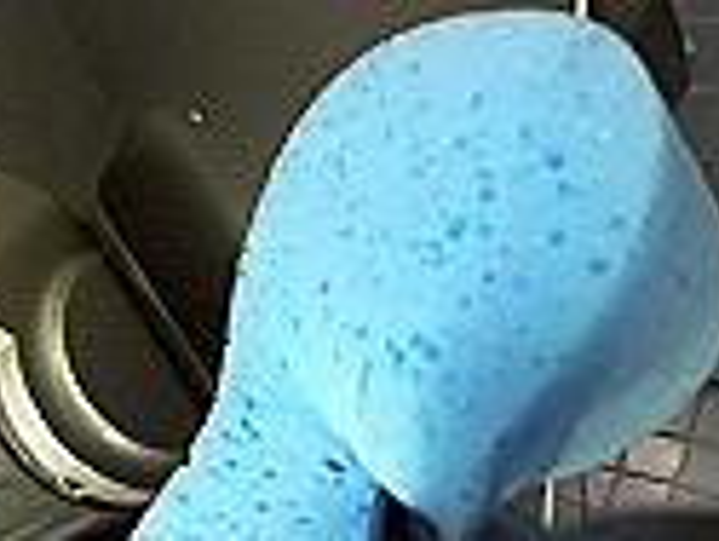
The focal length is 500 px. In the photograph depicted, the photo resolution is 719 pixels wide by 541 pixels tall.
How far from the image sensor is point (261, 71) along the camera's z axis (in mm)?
226

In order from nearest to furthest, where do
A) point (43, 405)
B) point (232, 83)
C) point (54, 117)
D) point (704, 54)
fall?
point (43, 405), point (232, 83), point (54, 117), point (704, 54)

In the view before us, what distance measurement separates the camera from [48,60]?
1.025 ft

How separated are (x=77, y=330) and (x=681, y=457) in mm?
532

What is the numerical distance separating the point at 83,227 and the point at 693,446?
1.775 feet

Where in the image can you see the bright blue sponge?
(486, 273)

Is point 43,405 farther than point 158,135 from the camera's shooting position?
No

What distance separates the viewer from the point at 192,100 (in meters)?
0.244

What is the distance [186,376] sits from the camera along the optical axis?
8.65 inches

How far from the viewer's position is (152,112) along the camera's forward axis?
253mm

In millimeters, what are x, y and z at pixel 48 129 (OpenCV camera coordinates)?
(-203, -92, 318)

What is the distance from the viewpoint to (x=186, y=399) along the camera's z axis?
214mm

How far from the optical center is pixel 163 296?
21.9 centimetres

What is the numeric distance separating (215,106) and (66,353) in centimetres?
13.0

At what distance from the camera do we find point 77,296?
0.205 m

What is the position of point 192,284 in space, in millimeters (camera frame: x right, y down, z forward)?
(-77, 7, 227)

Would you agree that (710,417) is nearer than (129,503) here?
No

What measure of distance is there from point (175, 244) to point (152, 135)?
6.2 centimetres
